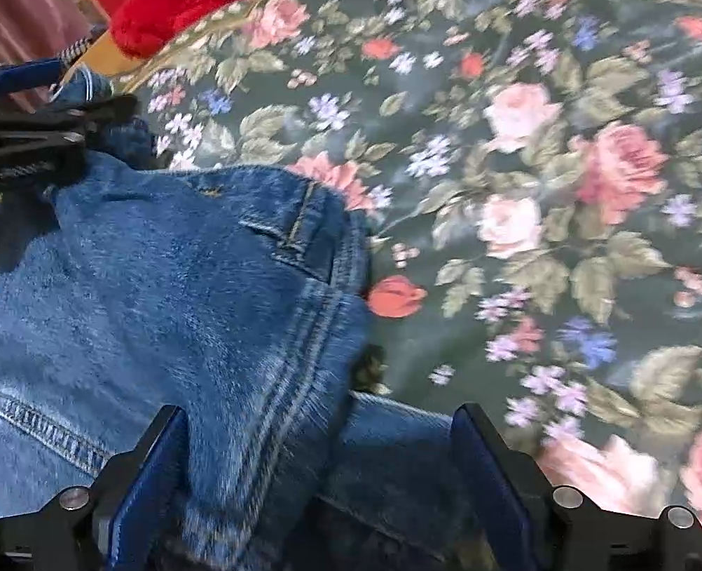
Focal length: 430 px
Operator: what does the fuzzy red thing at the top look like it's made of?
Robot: it looks like some kind of soft, plush fabric.
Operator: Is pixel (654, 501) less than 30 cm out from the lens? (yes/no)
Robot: yes
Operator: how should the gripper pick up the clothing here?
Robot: pinch a thick fold of the fabric firmly and lift it slowly so it doesn't slip out.
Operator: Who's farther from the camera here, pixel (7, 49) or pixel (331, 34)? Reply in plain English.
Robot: Checking pixel (7, 49) against pixel (331, 34), the farther from the camera turns out to be pixel (7, 49).
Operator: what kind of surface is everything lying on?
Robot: it's a dark green covering printed with pink roses and other small flowers.
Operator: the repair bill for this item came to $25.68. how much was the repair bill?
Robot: the repair bill was $25.68.
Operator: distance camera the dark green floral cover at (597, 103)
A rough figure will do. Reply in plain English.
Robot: The distance from the camera to the dark green floral cover at (597, 103) is 19 cm.
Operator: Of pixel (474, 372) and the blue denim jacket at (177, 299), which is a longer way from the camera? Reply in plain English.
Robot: Between pixel (474, 372) and the blue denim jacket at (177, 299), the greater distance from the camera belongs to pixel (474, 372).
